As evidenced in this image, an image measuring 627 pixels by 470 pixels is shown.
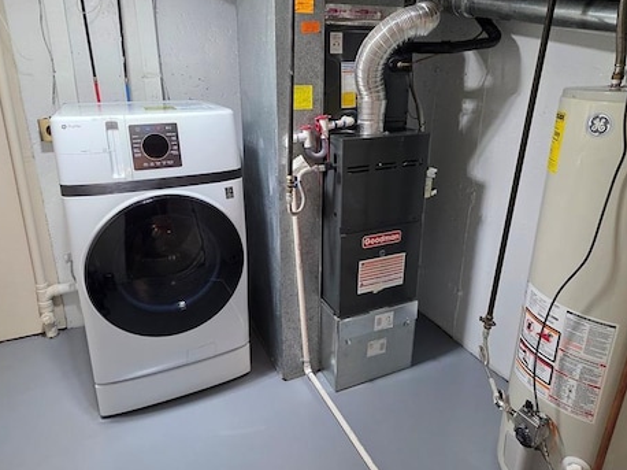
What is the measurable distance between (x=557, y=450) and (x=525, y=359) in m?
0.26

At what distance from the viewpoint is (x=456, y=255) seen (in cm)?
219

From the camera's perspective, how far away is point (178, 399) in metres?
1.89

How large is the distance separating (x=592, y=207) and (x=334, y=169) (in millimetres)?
833

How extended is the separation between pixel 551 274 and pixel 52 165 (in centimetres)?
211

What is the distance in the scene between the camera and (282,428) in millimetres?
1748

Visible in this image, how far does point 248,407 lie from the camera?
1847 mm

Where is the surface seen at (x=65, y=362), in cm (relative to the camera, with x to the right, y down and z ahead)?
(-117, 59, 210)

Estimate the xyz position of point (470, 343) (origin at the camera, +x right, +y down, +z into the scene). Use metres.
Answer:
(0.76, 0.52, 2.20)

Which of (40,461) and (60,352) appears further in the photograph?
(60,352)

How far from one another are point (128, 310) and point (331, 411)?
2.92 ft

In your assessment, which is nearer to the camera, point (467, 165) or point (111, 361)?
point (111, 361)

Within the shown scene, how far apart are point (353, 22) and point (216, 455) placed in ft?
5.51

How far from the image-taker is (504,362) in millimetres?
2020

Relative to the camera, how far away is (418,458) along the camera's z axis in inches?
64.4

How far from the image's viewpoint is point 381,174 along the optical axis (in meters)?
1.65

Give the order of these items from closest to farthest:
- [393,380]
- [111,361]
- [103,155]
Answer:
1. [103,155]
2. [111,361]
3. [393,380]

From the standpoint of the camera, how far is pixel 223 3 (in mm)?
2050

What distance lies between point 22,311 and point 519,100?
8.18 ft

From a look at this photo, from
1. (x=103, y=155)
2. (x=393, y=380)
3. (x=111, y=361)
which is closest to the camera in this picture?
(x=103, y=155)

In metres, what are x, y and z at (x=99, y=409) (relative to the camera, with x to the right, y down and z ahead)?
(-0.85, 0.69, 1.79)

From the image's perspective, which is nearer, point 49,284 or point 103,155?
point 103,155

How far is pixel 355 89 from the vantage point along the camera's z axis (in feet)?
5.59
